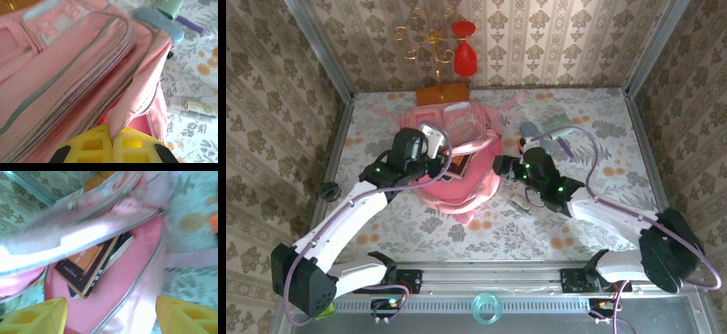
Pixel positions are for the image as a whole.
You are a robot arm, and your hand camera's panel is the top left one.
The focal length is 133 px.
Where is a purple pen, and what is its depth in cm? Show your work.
Location: (190, 26)
Endpoints: (176, 17), (202, 31)
Size in the image = sqrt((202 - 176)^2 + (31 - 17)^2) = 30 px
Actual size ≈ 9.3 cm
Distance = focal length * actual size / size in the image = 133 * 9.3 / 30 = 41.2 cm
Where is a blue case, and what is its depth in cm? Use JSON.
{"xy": [160, 26], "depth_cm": 36.6}
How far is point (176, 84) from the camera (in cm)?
34.1
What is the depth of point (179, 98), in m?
0.319
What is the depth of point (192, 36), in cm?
41.5
